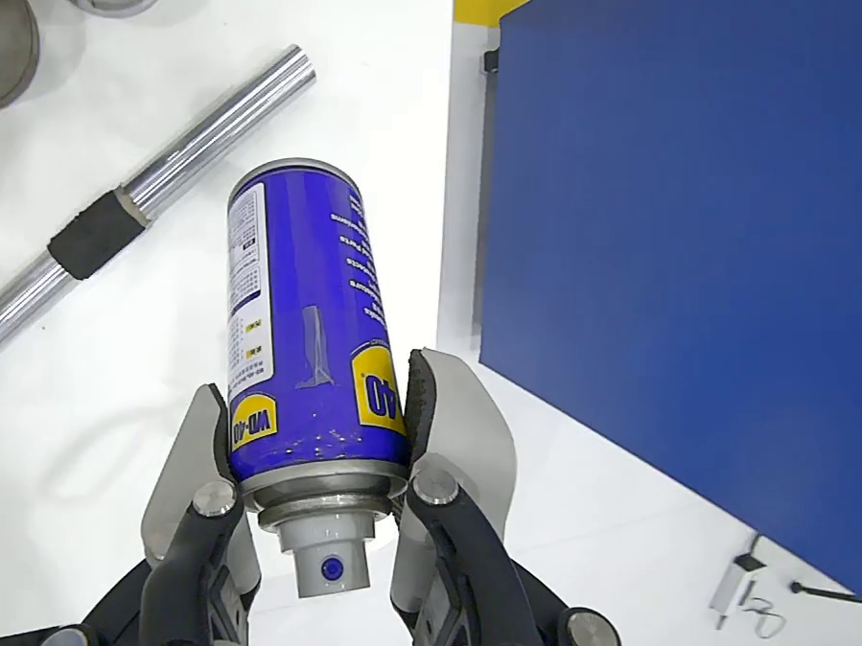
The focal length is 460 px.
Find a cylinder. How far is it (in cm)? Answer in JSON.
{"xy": [317, 424], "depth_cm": 9.9}
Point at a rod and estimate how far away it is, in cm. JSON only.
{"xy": [126, 210], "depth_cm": 17.2}
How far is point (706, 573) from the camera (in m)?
1.843
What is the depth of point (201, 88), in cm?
17.8
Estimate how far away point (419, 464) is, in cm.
9.6
